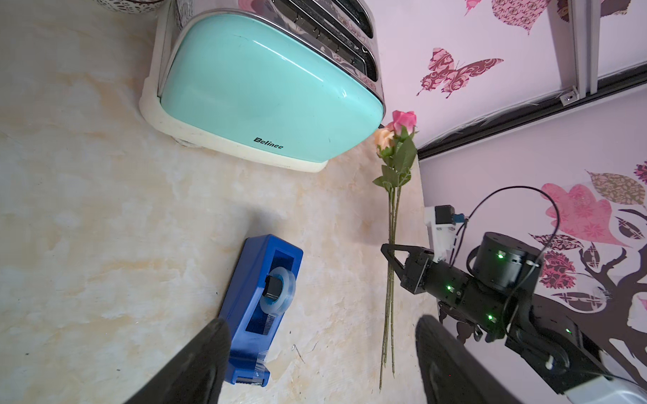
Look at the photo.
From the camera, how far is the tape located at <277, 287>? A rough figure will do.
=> Around 28 centimeters.
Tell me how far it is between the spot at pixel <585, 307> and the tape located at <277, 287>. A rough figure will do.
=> Just about 72 centimeters.
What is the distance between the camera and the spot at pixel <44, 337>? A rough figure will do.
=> Roughly 20 centimeters from the viewpoint.
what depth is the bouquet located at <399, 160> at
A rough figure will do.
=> Roughly 49 centimeters from the viewpoint.
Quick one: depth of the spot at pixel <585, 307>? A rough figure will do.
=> It's 55 centimeters away.
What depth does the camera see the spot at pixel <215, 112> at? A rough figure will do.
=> Depth: 25 centimeters.
